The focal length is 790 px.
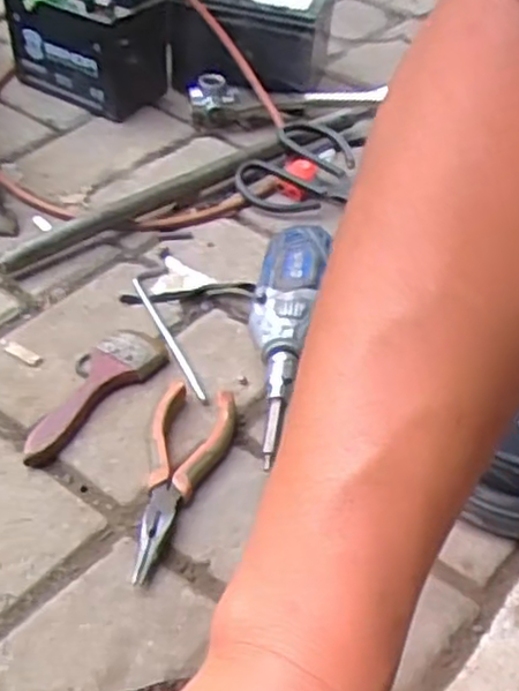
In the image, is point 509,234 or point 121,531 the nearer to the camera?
point 509,234

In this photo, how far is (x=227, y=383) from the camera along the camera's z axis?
1.881 ft

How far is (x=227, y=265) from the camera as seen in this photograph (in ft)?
2.180

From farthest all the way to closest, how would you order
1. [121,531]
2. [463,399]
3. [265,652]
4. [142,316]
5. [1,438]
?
[142,316]
[1,438]
[121,531]
[463,399]
[265,652]

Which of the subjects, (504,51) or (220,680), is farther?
(504,51)

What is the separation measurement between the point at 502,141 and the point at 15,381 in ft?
1.358

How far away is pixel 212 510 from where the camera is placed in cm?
48.7

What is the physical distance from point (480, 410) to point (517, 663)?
0.255 m

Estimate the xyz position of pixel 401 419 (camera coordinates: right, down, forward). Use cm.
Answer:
(4.1, 2.2, 23.0)

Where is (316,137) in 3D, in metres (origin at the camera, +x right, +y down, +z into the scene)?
(0.052, -0.191, 0.786)

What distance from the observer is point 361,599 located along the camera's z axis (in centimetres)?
21.5

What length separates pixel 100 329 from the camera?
23.88 inches

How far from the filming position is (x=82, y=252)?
668 mm

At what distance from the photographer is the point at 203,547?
467 mm

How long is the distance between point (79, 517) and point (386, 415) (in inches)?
11.85

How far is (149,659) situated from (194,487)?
114 mm

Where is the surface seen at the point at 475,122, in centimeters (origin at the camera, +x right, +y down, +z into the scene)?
(6.1, -6.2, 24.0)

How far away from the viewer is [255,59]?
0.874 m

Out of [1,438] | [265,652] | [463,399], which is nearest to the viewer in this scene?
[265,652]

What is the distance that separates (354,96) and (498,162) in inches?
25.48

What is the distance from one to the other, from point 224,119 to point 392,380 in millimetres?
642

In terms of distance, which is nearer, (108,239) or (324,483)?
(324,483)

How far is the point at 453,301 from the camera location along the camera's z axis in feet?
0.778
